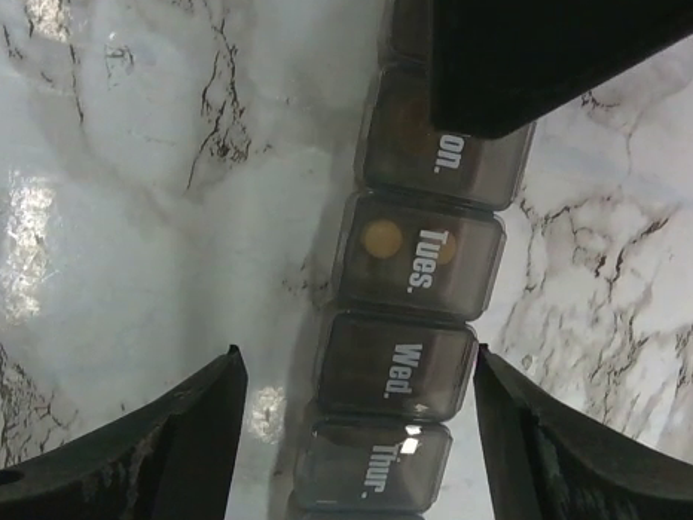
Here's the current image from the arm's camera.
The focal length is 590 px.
Prompt: How far into the scene is the spot at <369, 507>, counting from the camera? Report lengths in cm.
Response: 15.3 cm.

Prompt: How much farther into the scene does the spot at <519, 208> lie than the spot at <436, 228>? Report lengths in cm.
Response: 2.8 cm.

Prompt: Camera distance of the spot at <118, 384>? Report lengths in cm.
Response: 15.6 cm.

Prompt: depth of the spot at <478, 58>
Report lengths in cm.
Response: 8.2 cm.

Prompt: 20 cm — is the spot at <330, 269> closer than that to the camera? Yes or no?
Response: Yes.

Prompt: Tell me how far into the scene the spot at <194, 168> sits, measured from the camera. Report lengths in cm.
Response: 14.7 cm.

